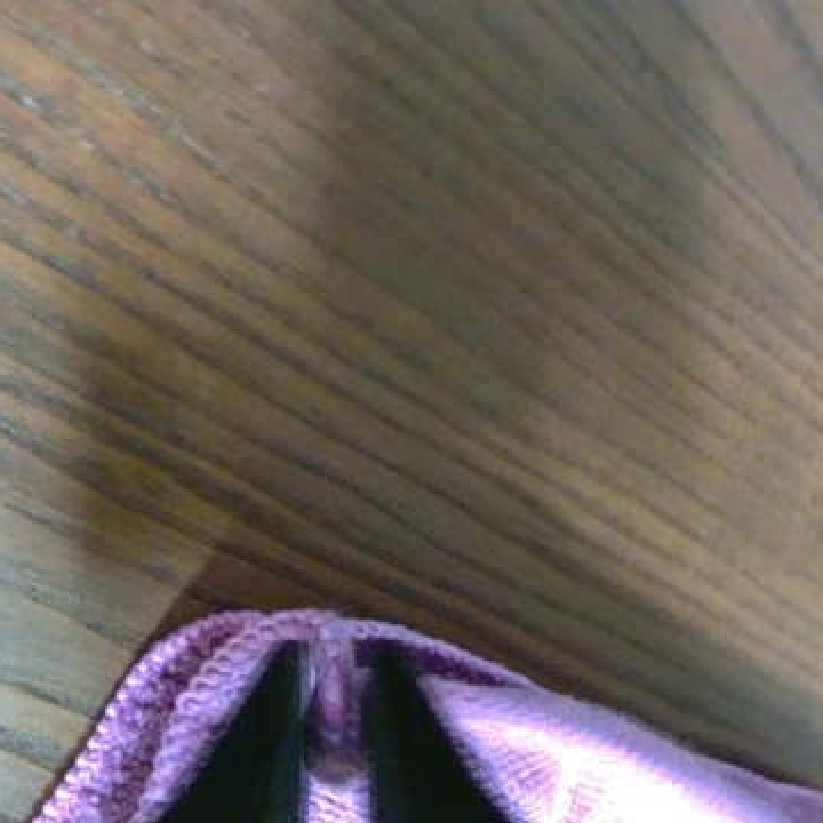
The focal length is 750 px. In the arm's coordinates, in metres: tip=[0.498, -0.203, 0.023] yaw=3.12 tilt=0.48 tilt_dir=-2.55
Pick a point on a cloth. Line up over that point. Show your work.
Cloth: at (565, 762)
Going straight down, the gripper lands at: (254, 589)
Error right in the image ≈ 0.062 m
Error up in the image ≈ -0.045 m
Image right, in the arm's axes = (cos(yaw), sin(yaw)) = (cos(3.12), sin(3.12)) = (-1.000, 0.022)
Image up, in the arm's axes = (-sin(yaw), cos(yaw)) = (-0.022, -1.000)
Move = error right * image right + error up * image up = 0.062 * (-1.000, 0.022) + (-0.045) * (-0.022, -1.000) = (-0.061, 0.046) m
Target = tip + move = (0.498, -0.203) + (-0.061, 0.046) = (0.437, -0.157) m
Distance to move = sqrt((-0.061)^2 + 0.046^2) = 0.076 m
Lined up to begin with (within 0.02 m)? 0.076 >= 0.02, so no
